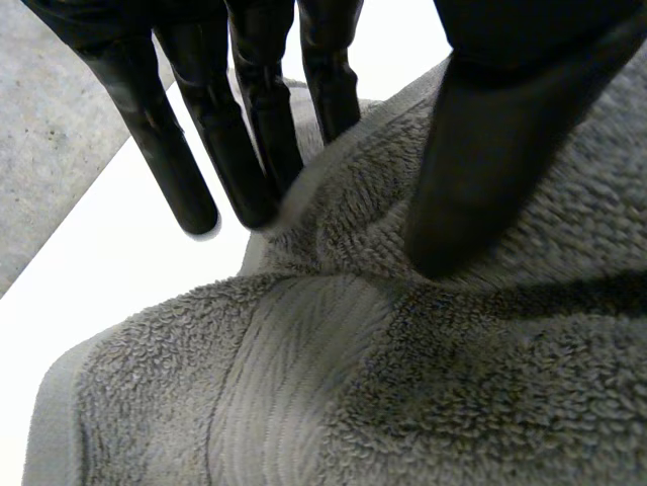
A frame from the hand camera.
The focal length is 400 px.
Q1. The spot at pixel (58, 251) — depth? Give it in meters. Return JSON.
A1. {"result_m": 0.466}

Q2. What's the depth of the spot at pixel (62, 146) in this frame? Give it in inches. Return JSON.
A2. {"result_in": 21.4}

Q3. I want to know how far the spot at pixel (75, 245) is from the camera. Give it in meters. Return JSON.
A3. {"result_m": 0.452}

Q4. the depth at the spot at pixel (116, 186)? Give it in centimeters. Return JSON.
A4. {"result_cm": 50.7}

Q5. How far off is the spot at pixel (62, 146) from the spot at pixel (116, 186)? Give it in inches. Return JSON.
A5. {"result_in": 4.7}

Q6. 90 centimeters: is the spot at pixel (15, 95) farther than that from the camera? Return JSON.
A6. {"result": false}

